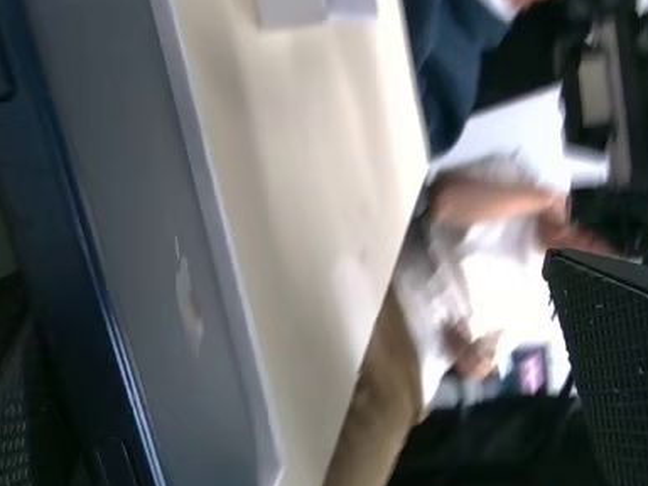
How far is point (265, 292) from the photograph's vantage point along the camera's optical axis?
0.234 m

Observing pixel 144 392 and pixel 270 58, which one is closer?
pixel 144 392

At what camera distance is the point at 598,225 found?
0.194 metres

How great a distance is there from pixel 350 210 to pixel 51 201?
28.8 cm

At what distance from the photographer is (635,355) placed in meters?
0.081

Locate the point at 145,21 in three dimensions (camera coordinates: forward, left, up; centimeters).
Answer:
(11.6, 3.2, 4.0)

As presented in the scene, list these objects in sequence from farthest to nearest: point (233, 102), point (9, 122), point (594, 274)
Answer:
point (233, 102) → point (594, 274) → point (9, 122)

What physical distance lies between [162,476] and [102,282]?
0.025 m

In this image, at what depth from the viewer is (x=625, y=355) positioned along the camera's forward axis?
0.275 feet

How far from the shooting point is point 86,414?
7.1cm

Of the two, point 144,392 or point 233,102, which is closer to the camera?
point 144,392

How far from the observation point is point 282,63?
0.271 m

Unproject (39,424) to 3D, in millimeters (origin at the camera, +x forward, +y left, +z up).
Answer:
(72, 31, -20)

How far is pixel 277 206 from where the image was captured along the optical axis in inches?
9.96

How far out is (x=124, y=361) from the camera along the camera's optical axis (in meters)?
0.070

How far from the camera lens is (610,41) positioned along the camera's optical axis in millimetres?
196

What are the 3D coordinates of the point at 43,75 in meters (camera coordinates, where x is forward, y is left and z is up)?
(0.062, 0.027, 0.016)

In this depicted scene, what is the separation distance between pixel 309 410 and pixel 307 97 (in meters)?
0.135

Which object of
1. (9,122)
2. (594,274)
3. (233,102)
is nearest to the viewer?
(9,122)

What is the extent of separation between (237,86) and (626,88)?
121mm

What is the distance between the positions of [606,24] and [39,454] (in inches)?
7.48
